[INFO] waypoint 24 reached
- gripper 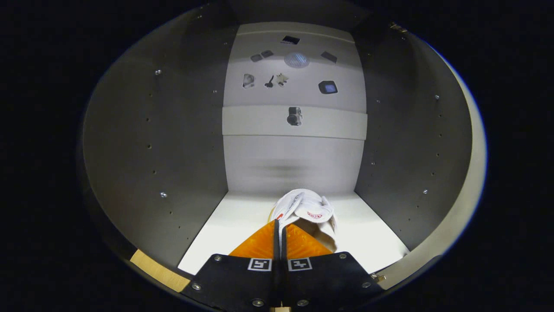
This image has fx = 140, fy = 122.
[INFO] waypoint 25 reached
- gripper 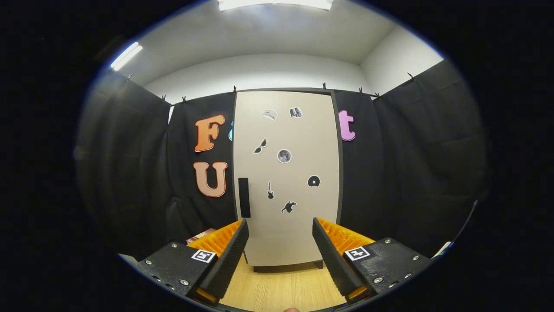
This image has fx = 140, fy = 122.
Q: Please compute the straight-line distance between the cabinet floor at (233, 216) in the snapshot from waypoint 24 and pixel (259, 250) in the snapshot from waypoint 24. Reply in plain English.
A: The Euclidean distance from the cabinet floor at (233, 216) in the snapshot from waypoint 24 to pixel (259, 250) in the snapshot from waypoint 24 measures 177 millimeters.
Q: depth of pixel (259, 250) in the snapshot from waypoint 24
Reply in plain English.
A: Pixel (259, 250) in the snapshot from waypoint 24 sits 84 millimeters from the camera.
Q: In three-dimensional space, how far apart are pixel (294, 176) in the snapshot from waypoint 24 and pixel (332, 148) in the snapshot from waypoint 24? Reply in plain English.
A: Pixel (332, 148) in the snapshot from waypoint 24 lies at a distance from pixel (294, 176) in the snapshot from waypoint 24 of about 115 millimeters.
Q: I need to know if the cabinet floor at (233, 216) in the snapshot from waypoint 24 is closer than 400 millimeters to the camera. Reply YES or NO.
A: YES
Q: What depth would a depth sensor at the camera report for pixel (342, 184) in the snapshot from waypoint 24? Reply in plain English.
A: Measured from the camera, pixel (342, 184) in the snapshot from waypoint 24 is 337 millimeters away.
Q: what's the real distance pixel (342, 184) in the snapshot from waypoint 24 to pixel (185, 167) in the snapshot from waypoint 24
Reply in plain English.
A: Taking depth into account, pixel (342, 184) in the snapshot from waypoint 24 and pixel (185, 167) in the snapshot from waypoint 24 are 343 millimeters apart.
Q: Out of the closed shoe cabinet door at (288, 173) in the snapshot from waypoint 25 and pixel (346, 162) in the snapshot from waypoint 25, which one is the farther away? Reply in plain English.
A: Of the two, the closed shoe cabinet door at (288, 173) in the snapshot from waypoint 25 and pixel (346, 162) in the snapshot from waypoint 25, the farther is pixel (346, 162) in the snapshot from waypoint 25.
